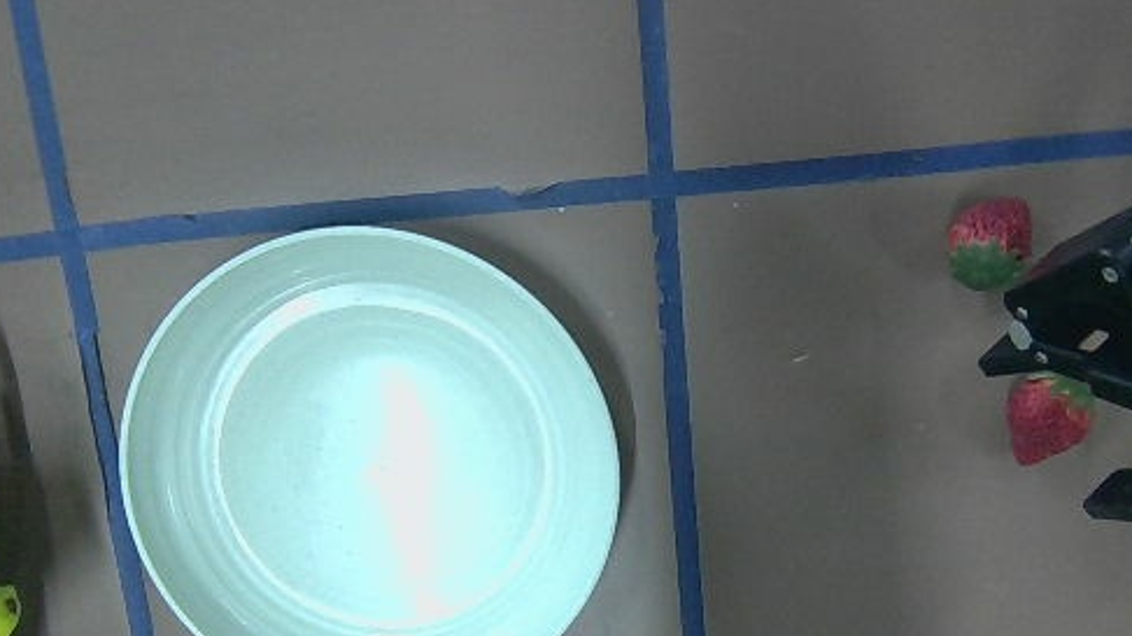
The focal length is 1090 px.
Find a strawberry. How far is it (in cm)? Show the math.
Position in the image: (988, 236)
Opposite edges: (989, 201), (989, 290)
Size in the image = 290 - 201 = 89 px
True size ~ 3.3 cm
Distance from the camera = focal length * true size / size in the image = 1090 * 3.3 / 89 = 40.4 cm
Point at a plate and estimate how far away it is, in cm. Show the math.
Position in the image: (373, 450)
Opposite edges: (122, 470), (618, 470)
Size in the image = 618 - 122 = 496 px
True size ~ 19.7 cm
Distance from the camera = focal length * true size / size in the image = 1090 * 19.7 / 496 = 43.3 cm
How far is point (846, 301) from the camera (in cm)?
43.6
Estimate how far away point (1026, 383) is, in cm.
43.2
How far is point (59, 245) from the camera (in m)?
0.435
